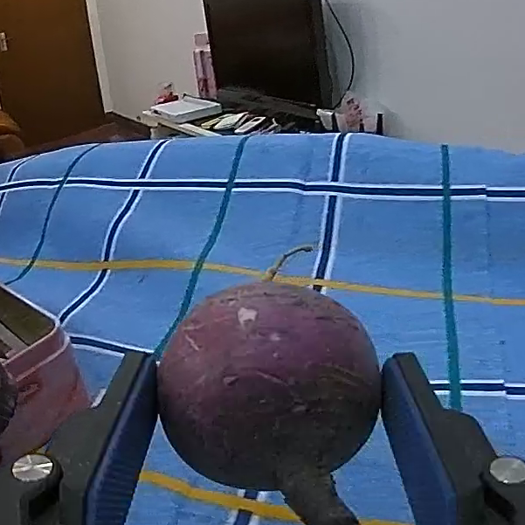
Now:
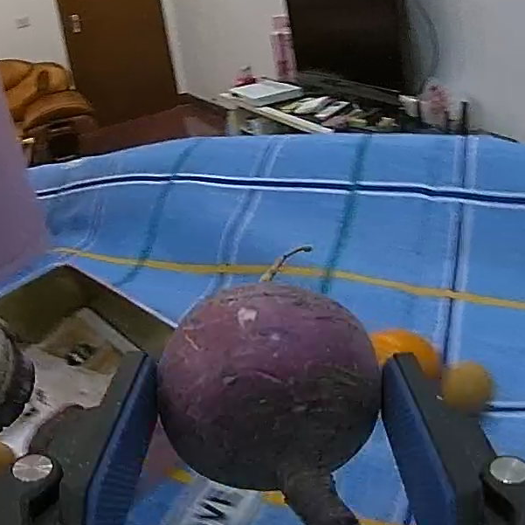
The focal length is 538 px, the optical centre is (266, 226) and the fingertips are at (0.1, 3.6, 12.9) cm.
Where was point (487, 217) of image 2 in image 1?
[359, 208]
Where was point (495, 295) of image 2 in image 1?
[363, 282]
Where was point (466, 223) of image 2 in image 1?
[336, 215]
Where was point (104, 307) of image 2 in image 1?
out of view
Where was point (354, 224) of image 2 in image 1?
[227, 219]
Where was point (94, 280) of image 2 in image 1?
out of view
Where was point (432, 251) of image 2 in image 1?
[302, 242]
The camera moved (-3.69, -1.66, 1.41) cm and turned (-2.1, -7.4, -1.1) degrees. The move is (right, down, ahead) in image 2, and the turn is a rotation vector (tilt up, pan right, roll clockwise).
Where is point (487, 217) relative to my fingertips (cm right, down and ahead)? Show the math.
Same point in image 1: (359, 208)
Lens distortion: too large to triangulate
Depth by eye ~ 33.2 cm
Right of the camera ~ 14.5 cm
Down from the camera ~ -0.6 cm
From the fingertips = (right, down, depth) - fingertips = (14.5, -0.6, 33.2) - (0.1, 3.6, 12.9) = (14.4, -4.2, 20.3) cm
Between the fingers? no
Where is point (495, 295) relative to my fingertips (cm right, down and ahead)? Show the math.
Same point in image 1: (363, 282)
Lens distortion: too large to triangulate
Depth by eye ~ 29.6 cm
Right of the camera ~ 13.6 cm
Down from the camera ~ 4.1 cm
From the fingertips = (right, down, depth) - fingertips = (13.6, 4.1, 29.6) - (0.1, 3.6, 12.9) = (13.5, 0.5, 16.7) cm
Between the fingers? no
